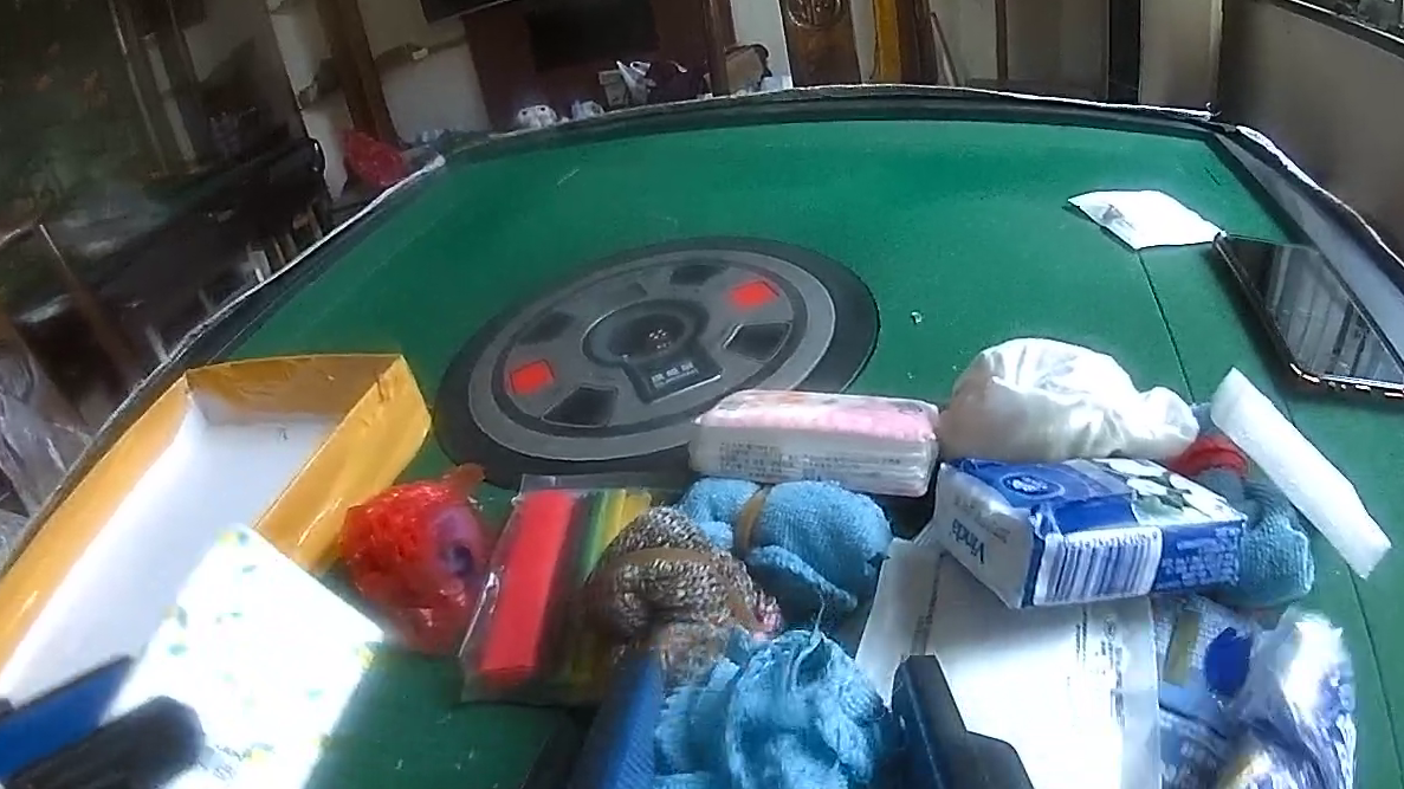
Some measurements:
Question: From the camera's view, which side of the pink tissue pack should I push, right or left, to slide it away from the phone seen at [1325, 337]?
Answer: Right.

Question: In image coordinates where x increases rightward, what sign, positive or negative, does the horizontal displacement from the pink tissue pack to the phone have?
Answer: Positive.

